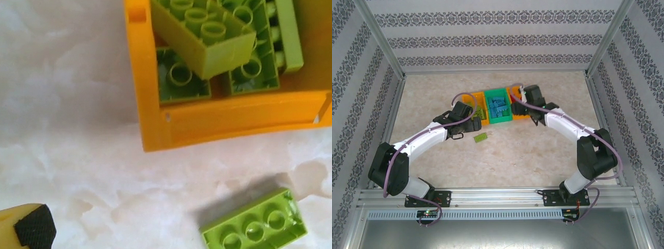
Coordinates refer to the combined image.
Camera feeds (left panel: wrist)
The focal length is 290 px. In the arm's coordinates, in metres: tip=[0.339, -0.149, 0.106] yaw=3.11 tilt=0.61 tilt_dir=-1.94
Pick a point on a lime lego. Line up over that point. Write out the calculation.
Lime lego: at (255, 232)
Spot straight below the gripper: (160, 185)
Offset right in the picture ≈ 0.060 m
Offset up in the picture ≈ -0.030 m
Picture right, in the arm's axes = (cos(yaw), sin(yaw)) = (cos(3.11), sin(3.11)) = (-1.000, 0.032)
Picture up, in the arm's axes = (-sin(yaw), cos(yaw)) = (-0.032, -1.000)
Move = offset right × picture right + offset up × picture up = 0.060 × (-1.000, 0.032) + (-0.030) × (-0.032, -1.000) = (-0.059, 0.032) m
Target = tip + move = (0.339, -0.149) + (-0.059, 0.032) = (0.280, -0.117) m
Length of the move = √((-0.059)² + 0.032²) = 0.067 m
Lined up already (within 0.02 m)? 0.067 ≥ 0.02, so no
